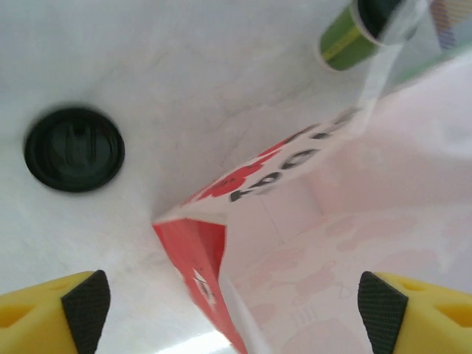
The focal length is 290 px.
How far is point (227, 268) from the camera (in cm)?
35.2
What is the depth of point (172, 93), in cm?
35.8
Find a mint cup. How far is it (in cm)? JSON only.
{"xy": [349, 40], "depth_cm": 37.3}
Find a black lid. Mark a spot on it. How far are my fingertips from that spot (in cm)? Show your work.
Where the fingertips would meet: at (234, 287), depth ~ 9.3 cm
Black lid: at (74, 147), depth ~ 29.5 cm
Forward = object depth - fingertip depth = 29.5 - 9.3 = 20.2 cm
Right of the fingertips ~ -16.2 cm
Down from the fingertips ~ -6.7 cm
Total distance = sqrt(forward**2 + right**2 + down**2) = sqrt(20.2**2 + (-16.2)**2 + (-6.7)**2) = 26.7 cm
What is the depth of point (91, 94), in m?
0.326
